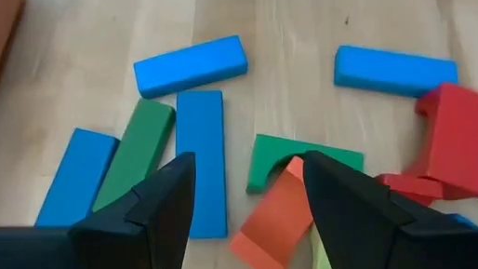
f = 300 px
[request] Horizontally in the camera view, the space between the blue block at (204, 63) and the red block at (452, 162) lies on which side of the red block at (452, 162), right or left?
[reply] Left
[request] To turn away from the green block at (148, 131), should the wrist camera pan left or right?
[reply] Right
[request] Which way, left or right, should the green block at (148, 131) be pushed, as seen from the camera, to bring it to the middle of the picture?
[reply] Right
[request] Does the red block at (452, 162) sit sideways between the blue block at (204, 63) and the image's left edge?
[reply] No
